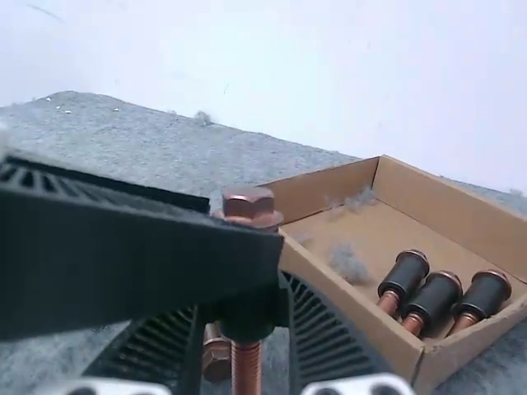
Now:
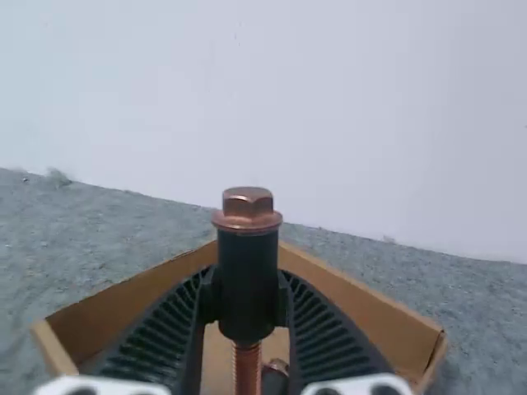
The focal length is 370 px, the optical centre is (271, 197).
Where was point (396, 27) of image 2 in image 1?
out of view
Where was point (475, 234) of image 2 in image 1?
out of view
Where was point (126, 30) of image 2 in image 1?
out of view
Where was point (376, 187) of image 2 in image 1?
[509, 137]
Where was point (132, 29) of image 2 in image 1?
out of view
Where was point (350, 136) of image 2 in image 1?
[488, 83]
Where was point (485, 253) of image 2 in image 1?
out of view
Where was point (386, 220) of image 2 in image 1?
[515, 172]
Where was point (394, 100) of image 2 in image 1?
out of view
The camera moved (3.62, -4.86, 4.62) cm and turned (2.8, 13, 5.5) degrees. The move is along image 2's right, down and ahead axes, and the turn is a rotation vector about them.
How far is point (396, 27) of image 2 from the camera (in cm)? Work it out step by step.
Same point in image 1: out of view, so can't triangulate
Depth: about 31.3 cm
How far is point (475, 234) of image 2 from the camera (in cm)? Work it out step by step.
Same point in image 1: out of view, so can't triangulate
Depth: about 36.3 cm
